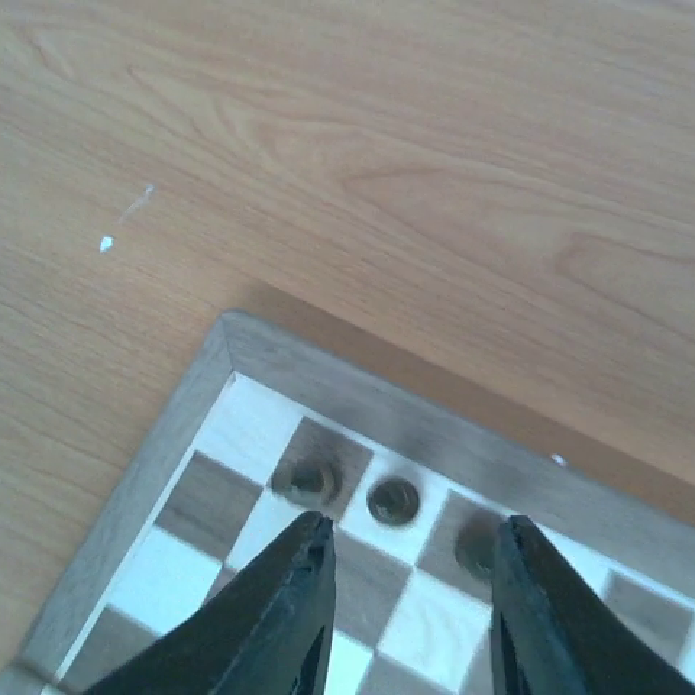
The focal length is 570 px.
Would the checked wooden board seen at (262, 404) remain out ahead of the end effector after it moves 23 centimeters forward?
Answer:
no
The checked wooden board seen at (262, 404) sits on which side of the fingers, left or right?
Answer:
left
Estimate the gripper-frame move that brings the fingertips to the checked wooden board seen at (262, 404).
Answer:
6.0 centimeters left, 4.7 centimeters down and 11.1 centimeters forward
